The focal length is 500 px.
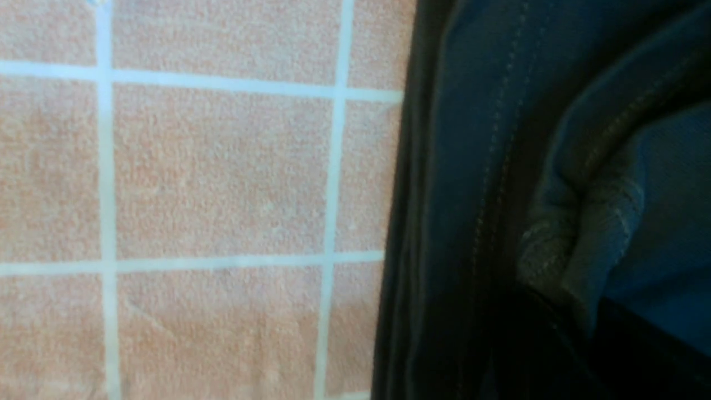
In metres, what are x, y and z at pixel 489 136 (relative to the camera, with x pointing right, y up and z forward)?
(0.030, 0.014, 0.115)

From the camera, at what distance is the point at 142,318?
0.12 m

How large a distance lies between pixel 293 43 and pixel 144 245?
56 mm

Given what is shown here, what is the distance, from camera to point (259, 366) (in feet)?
0.41

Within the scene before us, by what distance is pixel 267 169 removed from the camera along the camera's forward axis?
117 mm

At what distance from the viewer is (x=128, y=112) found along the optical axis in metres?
0.11

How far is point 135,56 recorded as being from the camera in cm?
10.5

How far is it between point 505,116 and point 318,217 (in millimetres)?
50

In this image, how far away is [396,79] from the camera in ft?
0.40

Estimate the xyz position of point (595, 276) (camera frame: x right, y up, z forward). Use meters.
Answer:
(0.052, -0.017, 0.110)

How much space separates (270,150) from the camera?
0.383 ft

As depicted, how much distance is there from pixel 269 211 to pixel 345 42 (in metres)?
0.04

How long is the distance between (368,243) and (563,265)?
4.6cm

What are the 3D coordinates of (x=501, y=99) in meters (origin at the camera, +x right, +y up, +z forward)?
(0.033, 0.023, 0.114)

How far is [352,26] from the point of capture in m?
0.12

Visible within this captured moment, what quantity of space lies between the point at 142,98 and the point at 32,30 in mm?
23

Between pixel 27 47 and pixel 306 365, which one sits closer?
pixel 27 47

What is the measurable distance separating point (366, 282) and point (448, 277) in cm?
2.3

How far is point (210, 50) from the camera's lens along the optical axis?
109 mm
